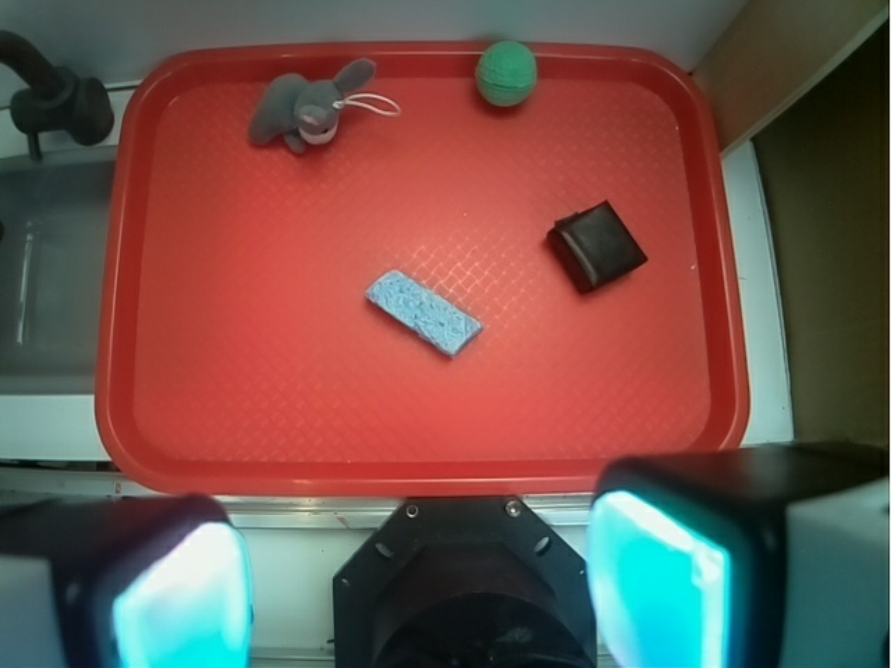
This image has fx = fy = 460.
The animal at (311, 106) appears at a camera distance of 28.4 cm.
The ball at (506, 71) is roughly 4.1 cm across.
Straight-line distance, the animal at (311, 106) to the ball at (506, 71): 13.3 cm.
In this image, the depth of the ball at (506, 71) is roughly 30.5 cm.
